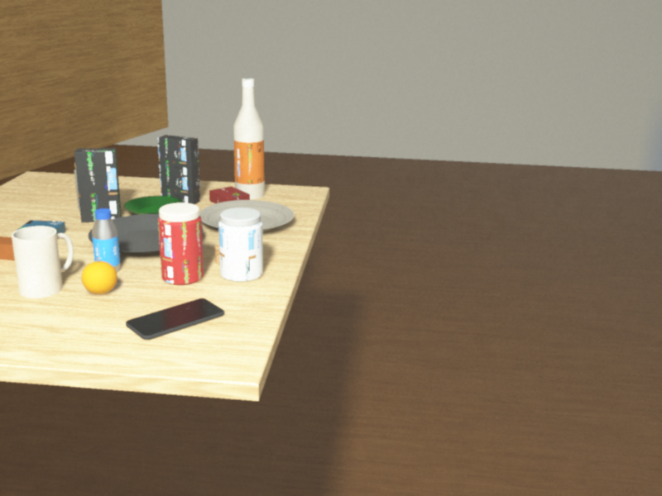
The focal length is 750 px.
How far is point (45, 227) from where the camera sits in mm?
1374

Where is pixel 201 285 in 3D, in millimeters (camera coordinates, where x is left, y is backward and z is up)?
(246, -1418, -71)

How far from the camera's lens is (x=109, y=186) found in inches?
67.30

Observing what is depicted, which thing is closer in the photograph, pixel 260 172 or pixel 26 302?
pixel 26 302

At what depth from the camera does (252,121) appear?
1.868 m

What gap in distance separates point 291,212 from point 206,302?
0.491 m

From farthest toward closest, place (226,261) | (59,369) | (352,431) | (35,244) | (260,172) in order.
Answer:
(352,431), (260,172), (226,261), (35,244), (59,369)

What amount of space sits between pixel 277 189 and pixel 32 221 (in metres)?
0.639

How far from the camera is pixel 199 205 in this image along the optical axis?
1875mm

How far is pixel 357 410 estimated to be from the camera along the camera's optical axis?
2.648 meters

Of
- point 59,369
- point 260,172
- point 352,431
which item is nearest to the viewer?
point 59,369

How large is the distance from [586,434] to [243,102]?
1.628m

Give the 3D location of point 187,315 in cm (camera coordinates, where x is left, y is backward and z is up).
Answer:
(24.6, -128.0, -11.6)

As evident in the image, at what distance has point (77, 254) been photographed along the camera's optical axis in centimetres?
155.0

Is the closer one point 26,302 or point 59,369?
point 59,369

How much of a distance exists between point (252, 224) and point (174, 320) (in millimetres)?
248

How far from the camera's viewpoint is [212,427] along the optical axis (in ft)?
8.293

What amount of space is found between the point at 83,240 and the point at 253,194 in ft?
1.545

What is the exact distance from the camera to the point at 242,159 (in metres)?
1.896

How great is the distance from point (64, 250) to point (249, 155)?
0.537m

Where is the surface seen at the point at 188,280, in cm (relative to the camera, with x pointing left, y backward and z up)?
(26.9, -140.9, -6.2)

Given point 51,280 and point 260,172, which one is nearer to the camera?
point 51,280

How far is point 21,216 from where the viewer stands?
1764mm
